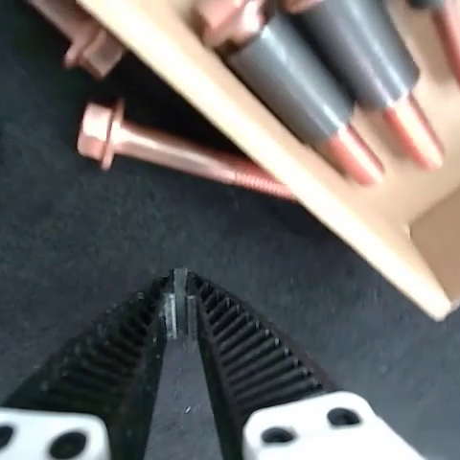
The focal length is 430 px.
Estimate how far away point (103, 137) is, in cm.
12.6
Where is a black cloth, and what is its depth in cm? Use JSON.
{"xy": [40, 240], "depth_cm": 15.0}
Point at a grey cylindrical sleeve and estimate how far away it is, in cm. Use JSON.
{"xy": [277, 64], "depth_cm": 11.7}
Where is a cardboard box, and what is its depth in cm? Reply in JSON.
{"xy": [445, 232], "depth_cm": 14.9}
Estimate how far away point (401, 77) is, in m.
0.122
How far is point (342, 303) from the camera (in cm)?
15.6
